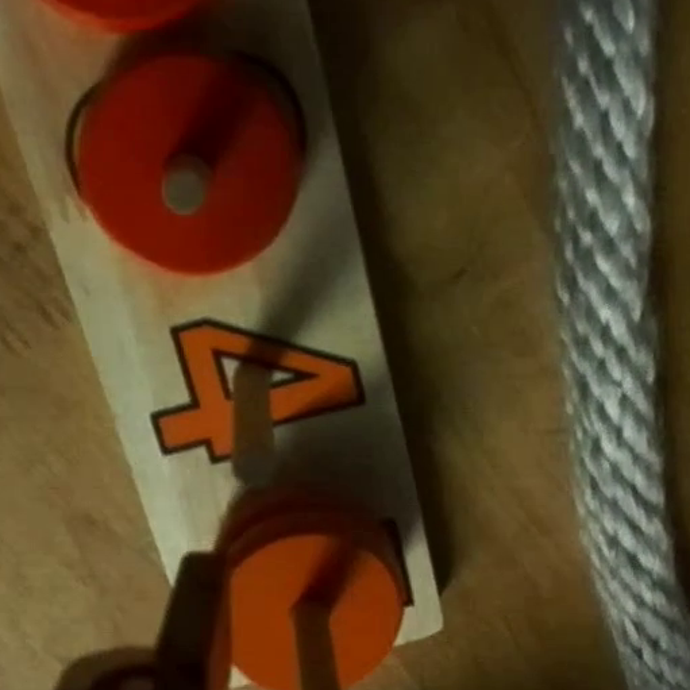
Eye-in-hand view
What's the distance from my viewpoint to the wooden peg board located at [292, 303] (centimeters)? 18.0cm
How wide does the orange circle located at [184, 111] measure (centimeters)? 3.6cm
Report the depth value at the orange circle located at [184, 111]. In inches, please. 6.1in
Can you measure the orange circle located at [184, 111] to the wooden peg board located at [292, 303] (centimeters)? 3.9cm
